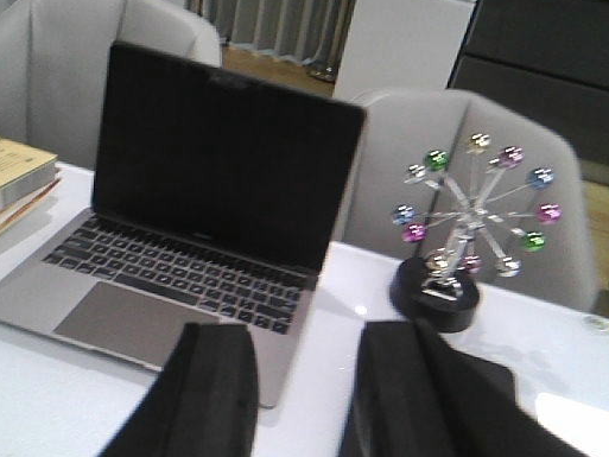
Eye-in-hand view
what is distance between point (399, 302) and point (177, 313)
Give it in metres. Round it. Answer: around 0.26 m
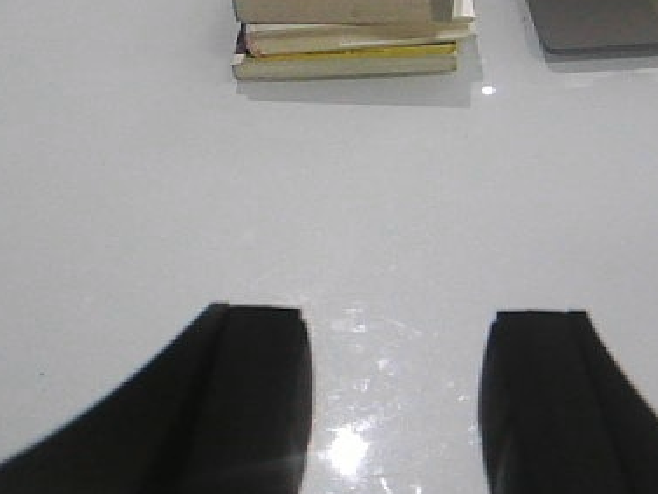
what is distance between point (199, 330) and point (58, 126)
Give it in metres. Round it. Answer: around 0.50 m
